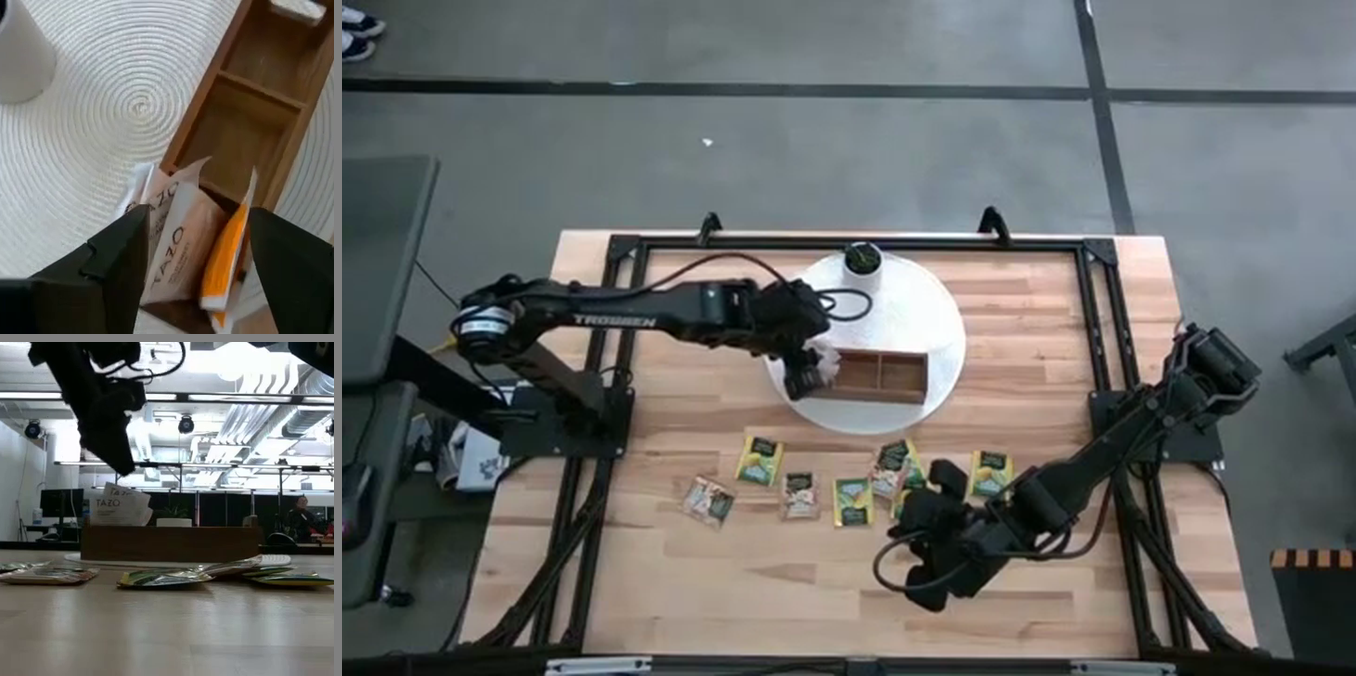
Question: Should the hand be moved left or right to match up with the brown wooden tray at (269, 102)?
Answer: right

Question: Looking at the wrist camera feed, what's the up/down separation between the brown wooden tray at (269, 102) and the gripper's pointing line, in centimetres?
Answer: up by 2.8 centimetres

Question: what's the forward distance to the brown wooden tray at (269, 102) from the fingertips along the tool axis
Use centimetres.
Answer: 12.0 centimetres

